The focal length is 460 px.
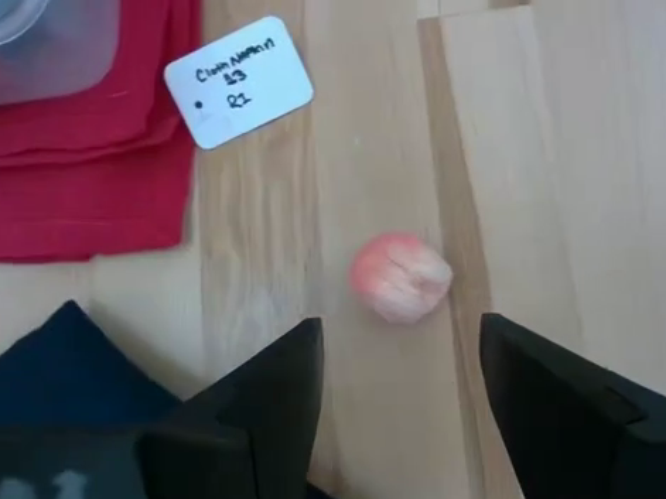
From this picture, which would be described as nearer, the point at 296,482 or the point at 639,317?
the point at 296,482

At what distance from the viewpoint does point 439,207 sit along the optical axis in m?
0.166

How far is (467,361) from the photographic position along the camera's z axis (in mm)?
156

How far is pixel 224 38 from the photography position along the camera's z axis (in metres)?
0.179

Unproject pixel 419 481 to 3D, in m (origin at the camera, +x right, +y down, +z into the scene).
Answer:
(0.029, 0.078, 0.152)

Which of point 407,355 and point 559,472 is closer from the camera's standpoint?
point 559,472

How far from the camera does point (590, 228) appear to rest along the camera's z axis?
157 mm

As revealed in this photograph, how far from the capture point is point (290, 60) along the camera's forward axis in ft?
0.587

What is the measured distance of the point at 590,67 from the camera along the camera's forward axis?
0.545ft

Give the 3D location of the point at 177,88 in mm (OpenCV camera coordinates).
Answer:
(-60, -62, 179)

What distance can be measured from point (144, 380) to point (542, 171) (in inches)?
6.24

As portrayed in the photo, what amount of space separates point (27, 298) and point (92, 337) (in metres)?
0.039

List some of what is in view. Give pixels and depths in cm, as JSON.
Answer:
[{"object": "red mat", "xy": [27, 181], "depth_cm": 18.6}, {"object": "navy cloth", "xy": [48, 372], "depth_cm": 16.3}, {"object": "white label tag", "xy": [239, 79], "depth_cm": 17.9}, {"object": "loose pink fruit", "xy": [400, 274], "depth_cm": 14.2}]

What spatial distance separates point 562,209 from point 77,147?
18.1 cm

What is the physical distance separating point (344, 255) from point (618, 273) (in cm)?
9.6

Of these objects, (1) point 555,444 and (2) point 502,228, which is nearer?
(1) point 555,444

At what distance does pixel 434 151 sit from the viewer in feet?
0.556

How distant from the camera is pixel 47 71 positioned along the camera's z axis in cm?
16.5
